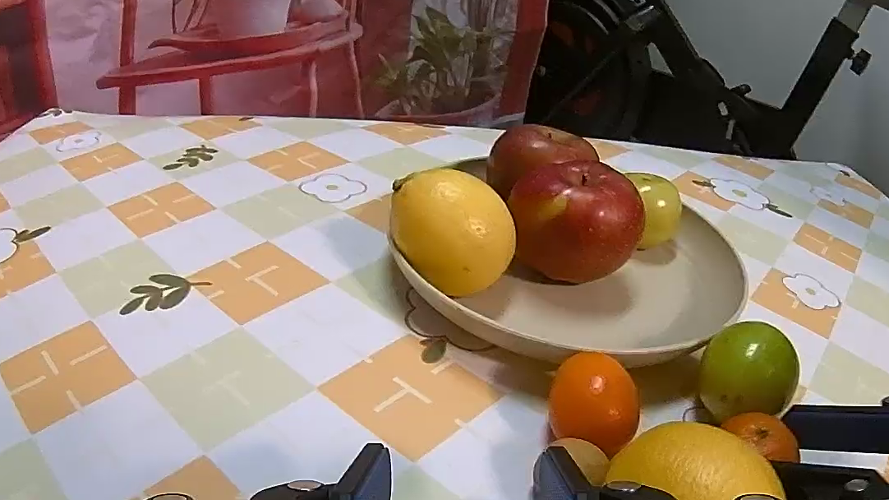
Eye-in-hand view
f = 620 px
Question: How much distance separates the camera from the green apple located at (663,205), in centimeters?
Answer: 34.1

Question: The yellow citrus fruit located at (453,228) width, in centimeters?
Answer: 6.3

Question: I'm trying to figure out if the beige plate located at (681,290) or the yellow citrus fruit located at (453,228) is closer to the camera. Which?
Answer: yellow citrus fruit

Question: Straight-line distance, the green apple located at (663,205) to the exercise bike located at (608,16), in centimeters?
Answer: 109.2

